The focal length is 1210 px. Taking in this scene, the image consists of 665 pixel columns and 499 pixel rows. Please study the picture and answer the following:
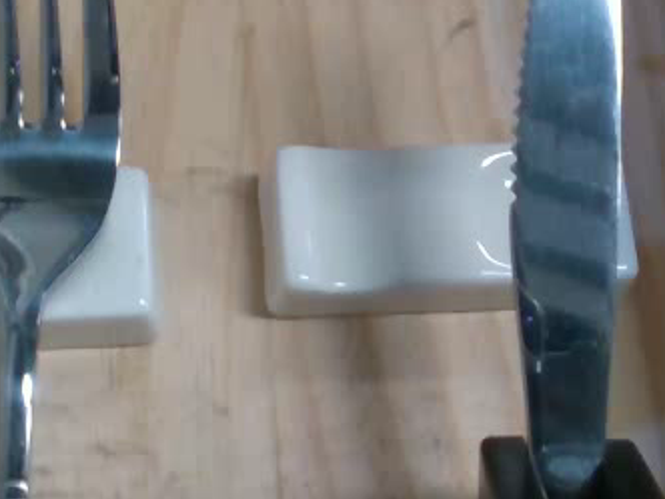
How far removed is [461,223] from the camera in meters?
0.247

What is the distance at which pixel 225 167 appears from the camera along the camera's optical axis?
0.862 ft

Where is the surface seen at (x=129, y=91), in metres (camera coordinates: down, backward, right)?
(-0.034, -0.267, -0.044)

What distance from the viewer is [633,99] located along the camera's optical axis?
0.928ft

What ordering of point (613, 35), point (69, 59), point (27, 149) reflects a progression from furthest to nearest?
point (69, 59) > point (27, 149) > point (613, 35)

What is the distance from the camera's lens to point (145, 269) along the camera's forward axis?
23.6 centimetres

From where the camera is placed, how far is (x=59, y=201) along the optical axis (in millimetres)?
226

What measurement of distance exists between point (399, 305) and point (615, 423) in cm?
5.3

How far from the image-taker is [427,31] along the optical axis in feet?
0.924

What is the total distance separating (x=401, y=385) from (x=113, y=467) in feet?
0.199

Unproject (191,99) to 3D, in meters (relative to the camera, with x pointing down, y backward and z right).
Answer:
(-0.033, -0.268, -0.031)

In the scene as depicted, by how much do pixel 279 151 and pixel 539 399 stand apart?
0.097 metres

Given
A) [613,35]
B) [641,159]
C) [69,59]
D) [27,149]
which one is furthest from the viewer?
[641,159]

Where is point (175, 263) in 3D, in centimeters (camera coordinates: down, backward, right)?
(0.3, -25.3, -3.3)

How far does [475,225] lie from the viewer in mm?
248

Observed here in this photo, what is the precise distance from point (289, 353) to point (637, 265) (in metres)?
0.081

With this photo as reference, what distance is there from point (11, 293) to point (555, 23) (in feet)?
0.377

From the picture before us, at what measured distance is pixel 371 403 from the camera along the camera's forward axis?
248 mm

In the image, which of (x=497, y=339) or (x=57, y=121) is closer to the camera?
(x=57, y=121)

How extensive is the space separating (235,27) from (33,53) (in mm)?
50

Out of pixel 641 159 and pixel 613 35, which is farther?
pixel 641 159

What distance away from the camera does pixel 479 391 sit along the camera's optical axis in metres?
0.252

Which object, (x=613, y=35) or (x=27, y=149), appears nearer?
(x=613, y=35)
